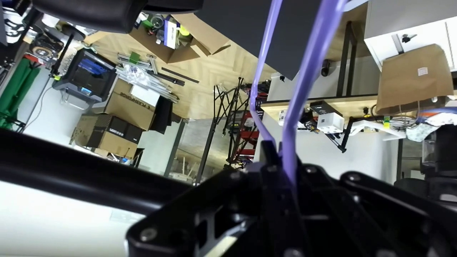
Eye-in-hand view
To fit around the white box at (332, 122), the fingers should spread seventeen centimetres.
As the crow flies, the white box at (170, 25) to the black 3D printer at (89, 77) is two hundred thirty centimetres.
